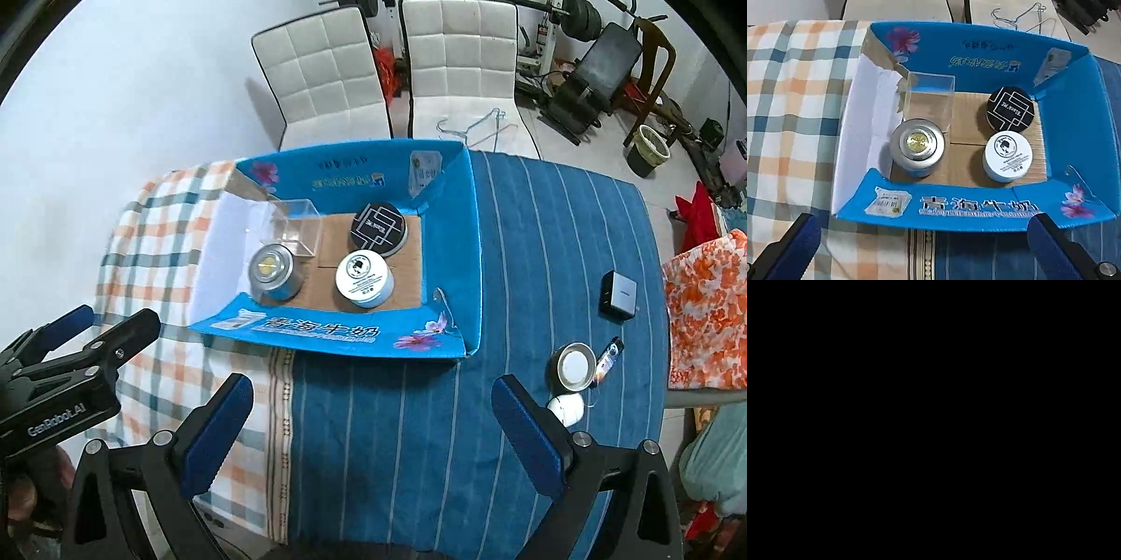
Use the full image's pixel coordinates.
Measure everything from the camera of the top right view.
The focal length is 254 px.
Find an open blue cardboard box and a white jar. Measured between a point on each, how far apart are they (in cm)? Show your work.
Open blue cardboard box: pixel (1069, 141), depth ≈ 32.5 cm
White jar: pixel (1006, 154), depth ≈ 32.3 cm
Offset across the image ≈ 10.3 cm
Depth offset = 32.5 − 32.3 = 0.2 cm
Straight-line distance = √(offset across the image² + depth offset²) = √(10.3² + 0.2²) = 10.3 cm
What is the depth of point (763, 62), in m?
0.405
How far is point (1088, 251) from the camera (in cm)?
31.5
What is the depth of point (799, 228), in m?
0.090
